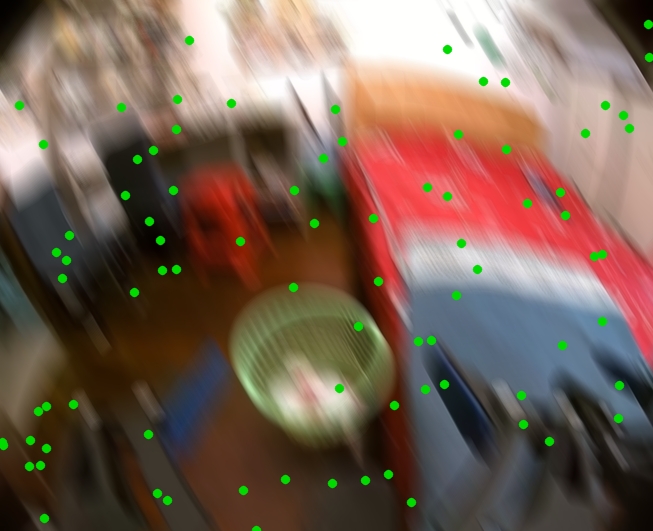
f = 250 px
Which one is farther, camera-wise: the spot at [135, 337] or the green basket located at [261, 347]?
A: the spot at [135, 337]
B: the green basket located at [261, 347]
A

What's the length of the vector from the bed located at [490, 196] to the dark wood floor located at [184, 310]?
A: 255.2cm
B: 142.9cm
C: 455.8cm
B

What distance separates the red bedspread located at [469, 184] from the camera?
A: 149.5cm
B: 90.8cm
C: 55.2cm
B

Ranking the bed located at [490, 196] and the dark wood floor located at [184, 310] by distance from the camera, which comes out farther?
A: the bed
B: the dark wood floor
B

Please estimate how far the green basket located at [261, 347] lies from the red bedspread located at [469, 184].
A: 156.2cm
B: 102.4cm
B

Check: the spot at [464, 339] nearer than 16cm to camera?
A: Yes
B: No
B

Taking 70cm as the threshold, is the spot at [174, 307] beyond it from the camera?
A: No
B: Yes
B

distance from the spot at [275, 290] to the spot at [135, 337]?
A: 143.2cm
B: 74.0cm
B

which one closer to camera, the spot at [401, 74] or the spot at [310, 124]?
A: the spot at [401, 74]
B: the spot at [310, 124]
A

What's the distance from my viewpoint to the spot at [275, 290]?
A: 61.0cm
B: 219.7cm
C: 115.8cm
C

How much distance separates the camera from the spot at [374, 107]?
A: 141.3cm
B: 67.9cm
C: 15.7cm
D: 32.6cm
A

